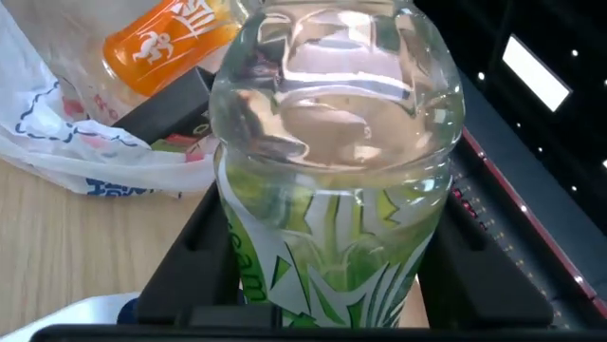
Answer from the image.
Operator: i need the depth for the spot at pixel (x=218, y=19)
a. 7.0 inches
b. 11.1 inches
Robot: b
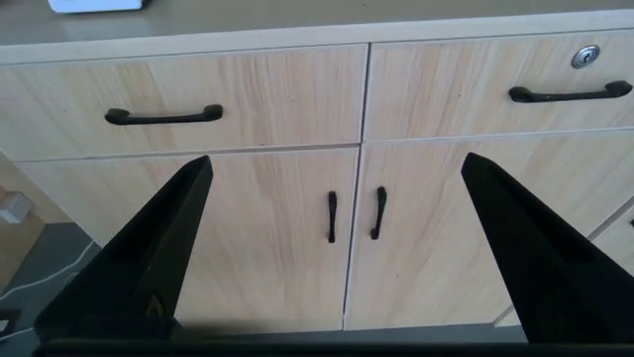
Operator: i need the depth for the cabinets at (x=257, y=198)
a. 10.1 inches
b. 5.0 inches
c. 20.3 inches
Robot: c
